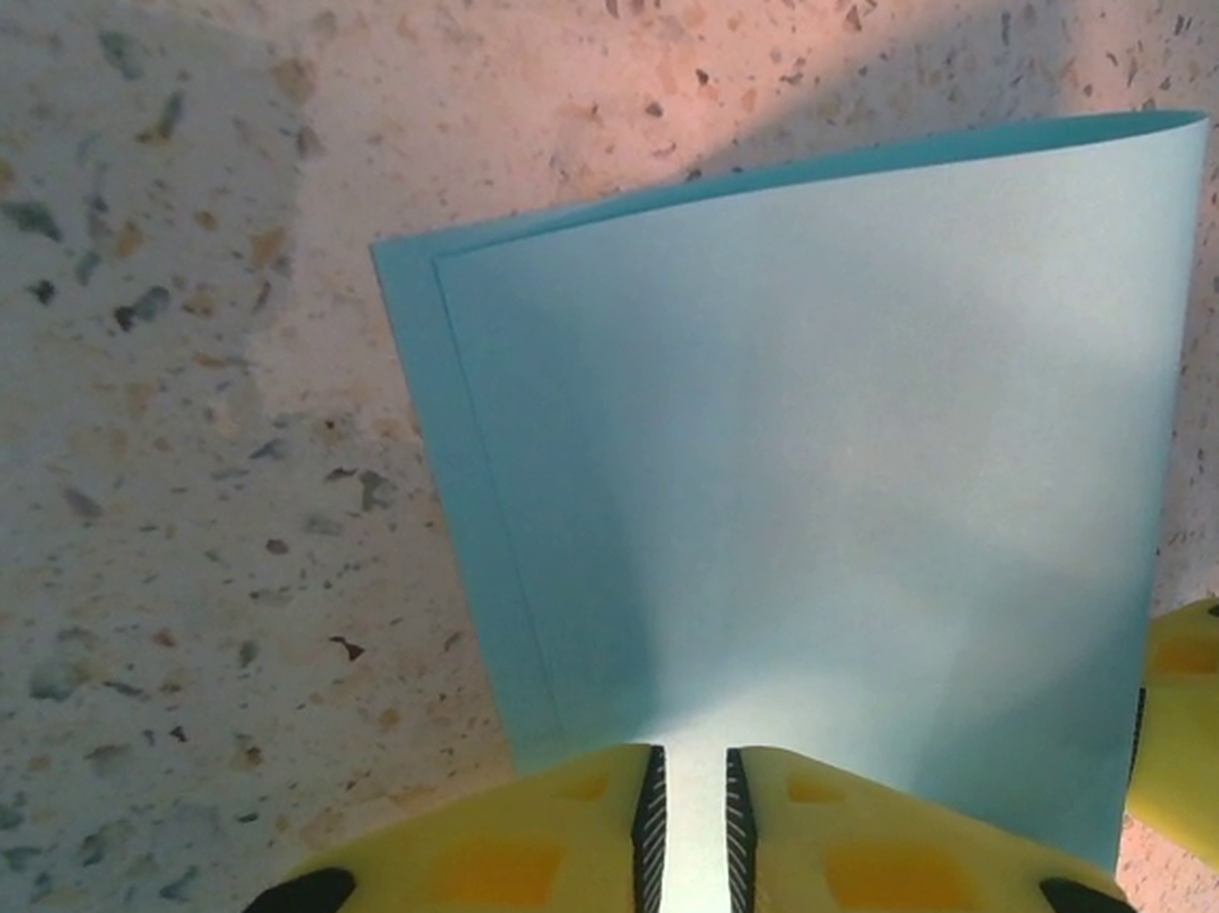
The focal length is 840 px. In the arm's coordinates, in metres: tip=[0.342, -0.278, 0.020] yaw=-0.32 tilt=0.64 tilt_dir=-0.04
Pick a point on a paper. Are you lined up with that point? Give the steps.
Paper: at (815, 455)
Spot straight below the gripper: (654, 743)
Error right in the picture ≈ 0.022 m
Error up in the picture ≈ 0.033 m
Picture right, in the arm's axes = (cos(yaw), sin(yaw)) = (cos(-0.32), sin(-0.32)) = (0.949, -0.315)
Picture up, in the arm's axes = (-sin(yaw), cos(yaw)) = (0.315, 0.949)
Move = error right * picture right + error up * picture up = 0.022 * (0.949, -0.315) + 0.033 * (0.315, 0.949) = (0.031, 0.024) m
Target = tip + move = (0.342, -0.278) + (0.031, 0.024) = (0.373, -0.254) m
Length of the move = sqrt(0.031^2 + 0.024^2) = 0.039 m
Lined up (within 0.02 m)? 0.039 >= 0.02, so no
